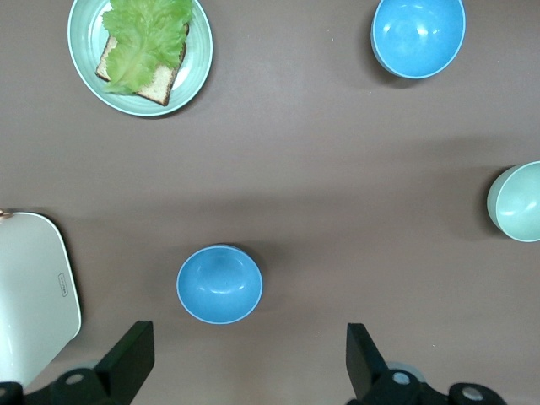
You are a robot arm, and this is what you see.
So is the blue bowl near (220,280) left of the fingers, or right of them? -> I'd say left.
If we only count the gripper's forward direction, how far is the blue bowl near (220,280) from the fingertips in meters? -> It's 0.389 meters.
